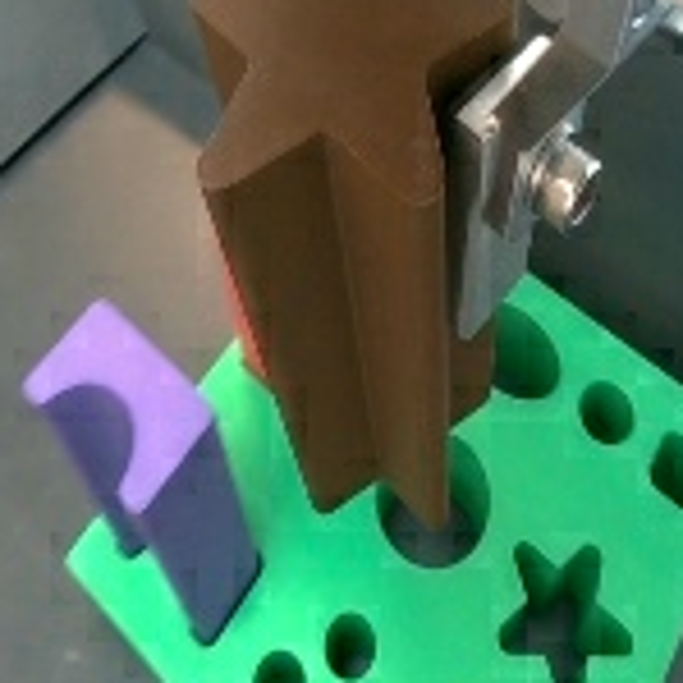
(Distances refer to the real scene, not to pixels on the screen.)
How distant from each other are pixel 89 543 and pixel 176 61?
12.17 inches

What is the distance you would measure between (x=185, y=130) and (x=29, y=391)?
291 mm

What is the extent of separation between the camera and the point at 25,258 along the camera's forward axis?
46.6 centimetres

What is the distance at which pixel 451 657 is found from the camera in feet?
0.976

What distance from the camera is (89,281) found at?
45.6 cm

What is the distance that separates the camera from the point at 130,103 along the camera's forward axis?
0.522 m

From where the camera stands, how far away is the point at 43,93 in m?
0.510

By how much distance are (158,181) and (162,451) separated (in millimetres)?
286

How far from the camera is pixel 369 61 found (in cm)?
12.1

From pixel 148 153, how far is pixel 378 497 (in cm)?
26.7

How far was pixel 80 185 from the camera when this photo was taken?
1.609 feet

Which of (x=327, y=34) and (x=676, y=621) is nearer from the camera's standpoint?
(x=327, y=34)

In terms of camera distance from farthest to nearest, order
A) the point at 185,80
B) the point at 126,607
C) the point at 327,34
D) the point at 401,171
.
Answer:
the point at 185,80 → the point at 126,607 → the point at 327,34 → the point at 401,171

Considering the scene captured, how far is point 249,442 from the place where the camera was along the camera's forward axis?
0.346m

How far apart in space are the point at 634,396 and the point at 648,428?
1.4cm

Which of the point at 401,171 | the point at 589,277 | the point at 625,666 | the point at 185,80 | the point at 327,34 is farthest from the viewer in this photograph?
the point at 185,80

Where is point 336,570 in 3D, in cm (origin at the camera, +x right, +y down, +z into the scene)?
(-0.2, 7.6, 31.6)

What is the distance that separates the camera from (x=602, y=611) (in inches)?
11.99

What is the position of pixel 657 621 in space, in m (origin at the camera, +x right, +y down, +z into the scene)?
(0.135, 0.090, 0.298)

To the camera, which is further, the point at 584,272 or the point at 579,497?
the point at 584,272

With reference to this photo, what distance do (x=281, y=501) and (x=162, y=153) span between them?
24.6 cm

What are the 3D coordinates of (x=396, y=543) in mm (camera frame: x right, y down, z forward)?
(28, 77, 364)

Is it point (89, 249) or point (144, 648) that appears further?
point (89, 249)
